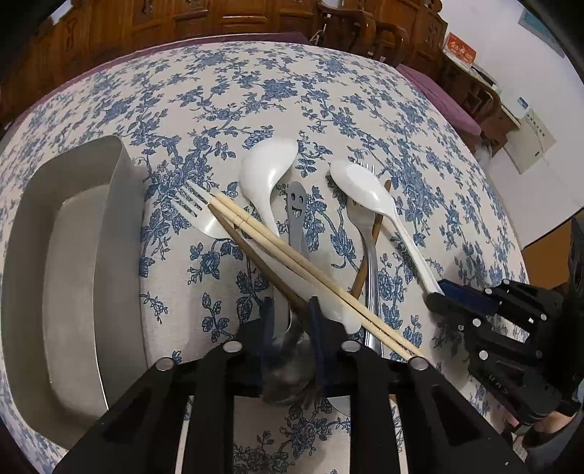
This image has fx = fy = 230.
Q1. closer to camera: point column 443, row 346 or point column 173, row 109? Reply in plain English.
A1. That would be point column 443, row 346.

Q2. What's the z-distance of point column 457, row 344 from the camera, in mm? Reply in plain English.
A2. That's 151 mm.

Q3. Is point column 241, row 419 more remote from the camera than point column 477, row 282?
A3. no

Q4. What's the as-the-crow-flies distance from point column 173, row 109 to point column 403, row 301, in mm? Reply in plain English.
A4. The distance is about 311 mm.

